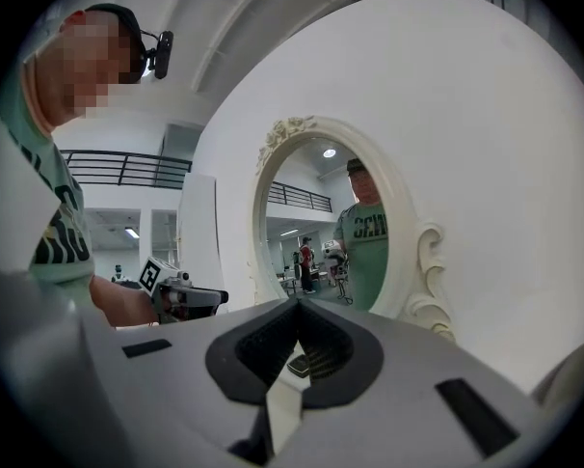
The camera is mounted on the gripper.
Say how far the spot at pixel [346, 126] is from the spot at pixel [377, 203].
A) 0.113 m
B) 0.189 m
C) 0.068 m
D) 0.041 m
B)
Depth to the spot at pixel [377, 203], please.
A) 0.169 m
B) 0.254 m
B)
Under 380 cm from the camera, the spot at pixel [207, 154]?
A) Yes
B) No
A)
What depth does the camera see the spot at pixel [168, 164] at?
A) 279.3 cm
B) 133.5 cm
A)
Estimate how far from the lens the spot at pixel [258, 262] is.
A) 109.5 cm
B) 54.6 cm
B)
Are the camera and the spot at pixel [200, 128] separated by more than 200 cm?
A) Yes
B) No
A)
